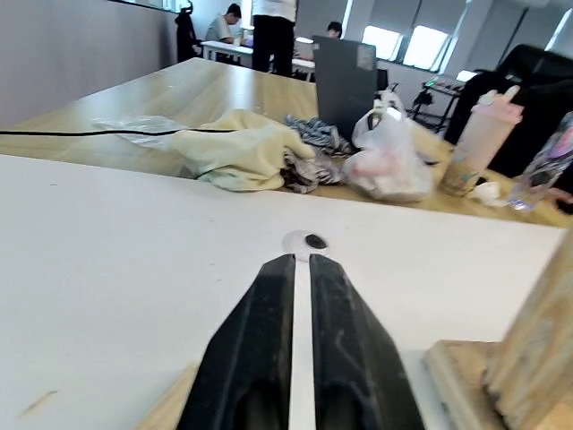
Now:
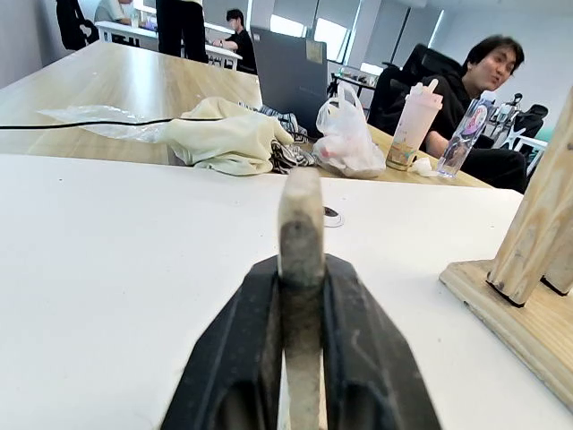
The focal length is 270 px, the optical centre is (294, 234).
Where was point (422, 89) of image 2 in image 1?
[493, 98]
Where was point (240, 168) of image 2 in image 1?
[236, 184]
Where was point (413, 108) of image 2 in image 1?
[479, 122]
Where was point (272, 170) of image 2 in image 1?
[283, 187]
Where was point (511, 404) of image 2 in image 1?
out of view
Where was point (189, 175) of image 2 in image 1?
[184, 186]
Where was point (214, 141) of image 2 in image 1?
[211, 154]
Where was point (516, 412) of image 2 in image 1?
out of view
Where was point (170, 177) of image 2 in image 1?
[163, 188]
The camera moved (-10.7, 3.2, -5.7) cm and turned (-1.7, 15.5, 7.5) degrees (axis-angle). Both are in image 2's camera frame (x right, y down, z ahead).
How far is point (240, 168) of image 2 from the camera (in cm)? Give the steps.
Match in image 1: (236, 184)
Lens distortion: small
Corrected for the turn = (236, 184) rotated by (1.7, -15.5, -7.5) degrees = (145, 184)
Disparity in x = 145 − 240 = -95 px
Pixels from centre = 145 − 294 = -149 px
Depth = (focal length × move right − pixels from centre × move ahead) / disparity = (270 × (-10.7) − (-149) × (-5.7)) / (-95) = (-2889 − 849.3) / (-95) = -3738.3 / (-95) = 39.4 cm
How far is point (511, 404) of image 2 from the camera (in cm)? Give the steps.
Match in image 1: out of view, so can't triangulate
Depth by eye ≈ 19.6 cm
